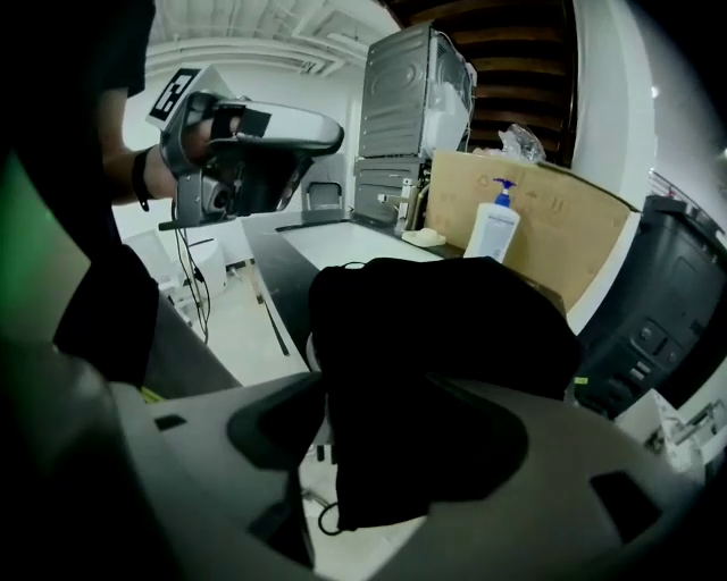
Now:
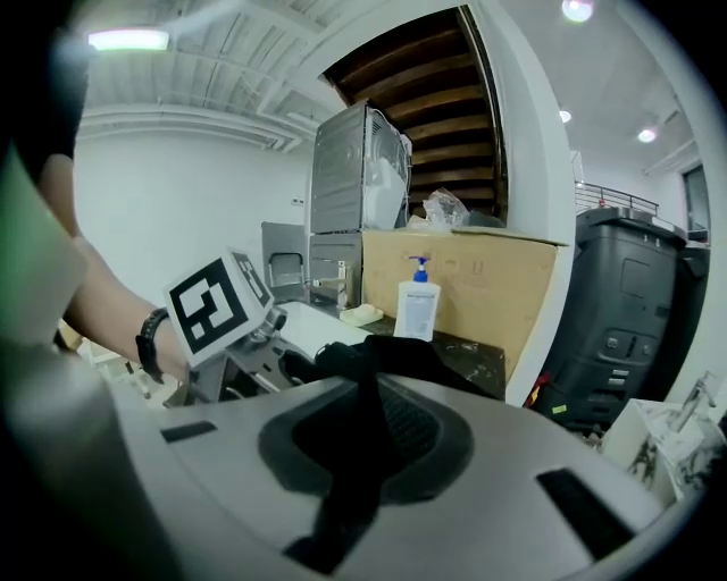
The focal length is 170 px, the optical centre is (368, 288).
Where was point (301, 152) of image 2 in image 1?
[343, 76]
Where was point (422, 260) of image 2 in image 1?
[507, 184]
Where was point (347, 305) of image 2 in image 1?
[406, 228]
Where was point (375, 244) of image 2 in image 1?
[446, 164]
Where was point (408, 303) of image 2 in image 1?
[487, 225]
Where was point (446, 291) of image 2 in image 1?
[522, 222]
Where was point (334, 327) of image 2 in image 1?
[397, 246]
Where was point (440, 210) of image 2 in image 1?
[517, 144]
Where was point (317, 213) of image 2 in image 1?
[367, 136]
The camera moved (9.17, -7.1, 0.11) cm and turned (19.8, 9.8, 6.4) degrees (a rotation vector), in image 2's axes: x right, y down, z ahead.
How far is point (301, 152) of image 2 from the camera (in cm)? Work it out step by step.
Same point in image 1: (343, 76)
Lens distortion: too large to triangulate
Estimated depth ≈ 218.9 cm
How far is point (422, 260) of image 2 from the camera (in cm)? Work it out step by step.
Same point in image 1: (507, 184)
Lens distortion: too large to triangulate
Estimated depth ≈ 36.1 cm
